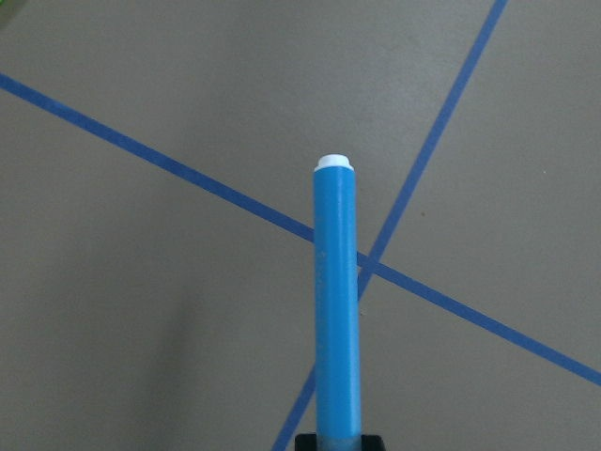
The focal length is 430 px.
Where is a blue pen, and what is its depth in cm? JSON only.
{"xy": [336, 307], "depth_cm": 14.8}
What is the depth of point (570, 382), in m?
0.370
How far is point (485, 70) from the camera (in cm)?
37.2
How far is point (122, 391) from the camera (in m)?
0.325
